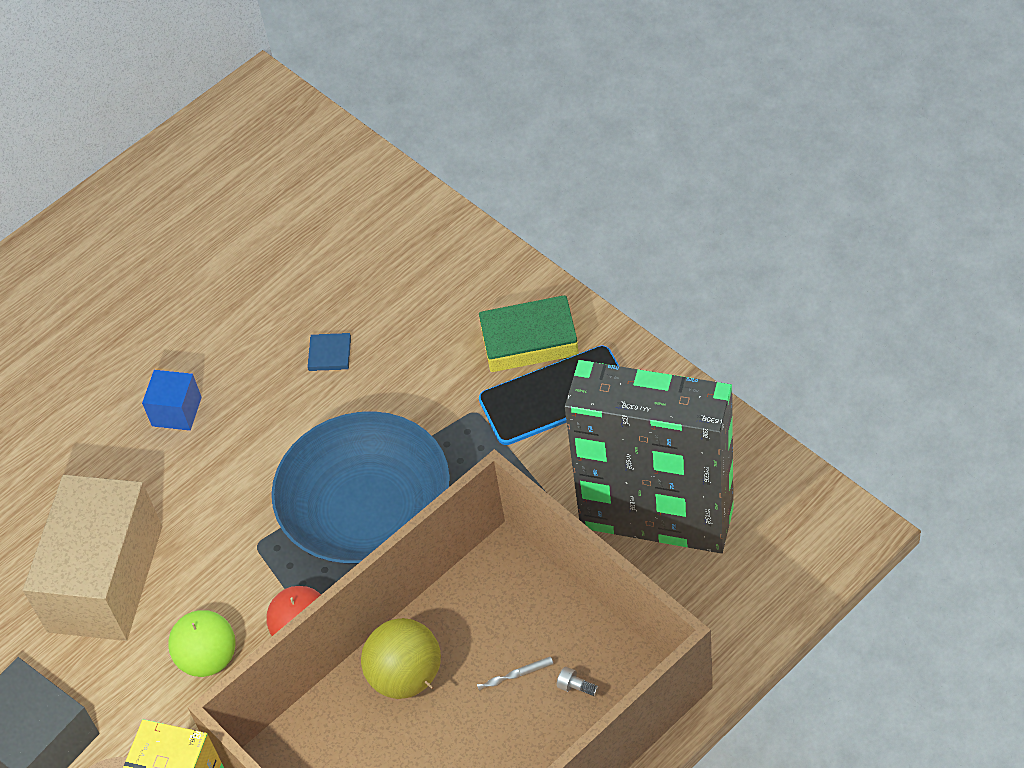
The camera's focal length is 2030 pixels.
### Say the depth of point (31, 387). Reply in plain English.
About 2.32 m.

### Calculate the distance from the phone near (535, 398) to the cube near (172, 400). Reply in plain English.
It's about 0.40 m.

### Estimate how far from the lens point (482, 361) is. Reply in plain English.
That's 2.28 m.

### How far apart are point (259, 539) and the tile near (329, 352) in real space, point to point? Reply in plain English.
0.25 m or so.

